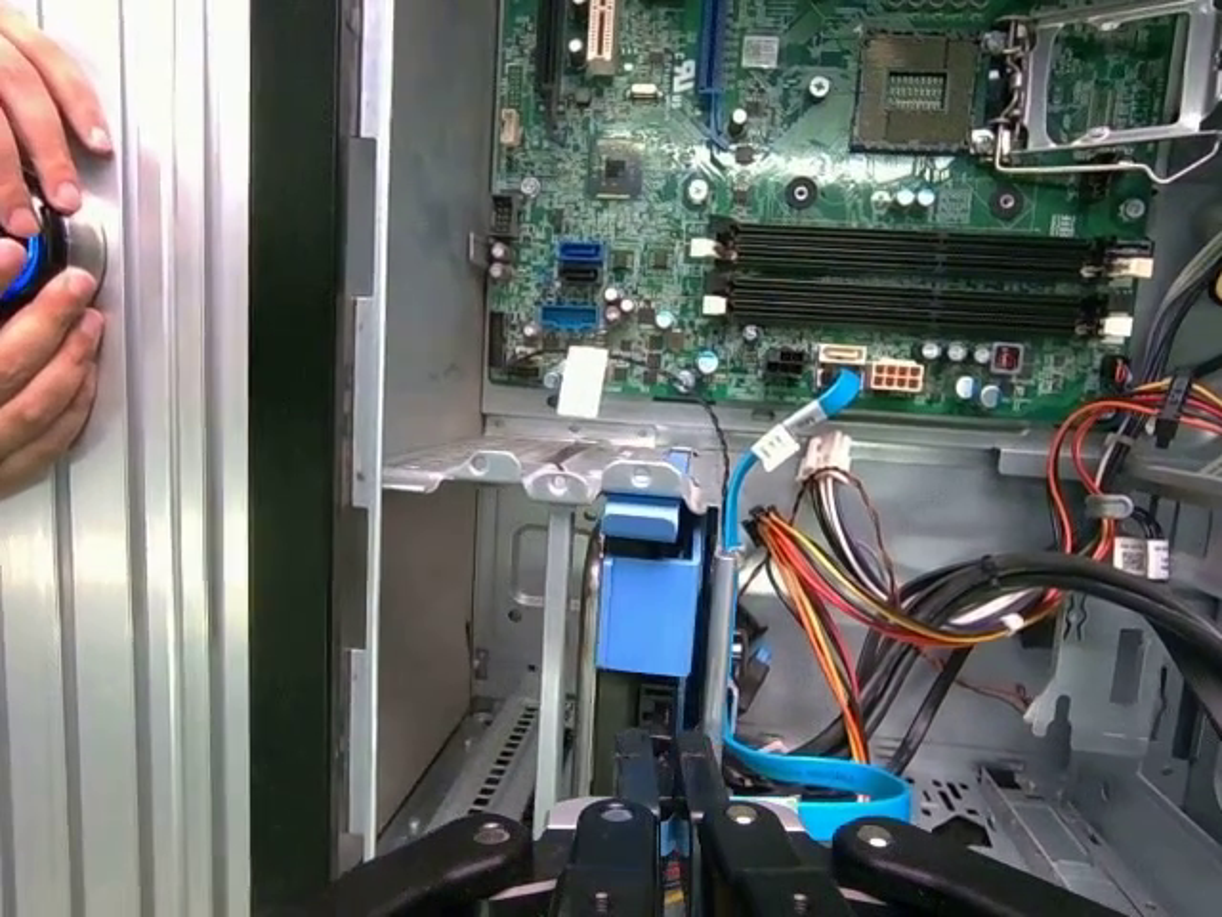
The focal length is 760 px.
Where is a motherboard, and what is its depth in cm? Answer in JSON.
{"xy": [753, 199], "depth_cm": 28.6}
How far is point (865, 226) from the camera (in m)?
0.283
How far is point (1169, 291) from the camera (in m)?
0.273
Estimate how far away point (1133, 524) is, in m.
0.261
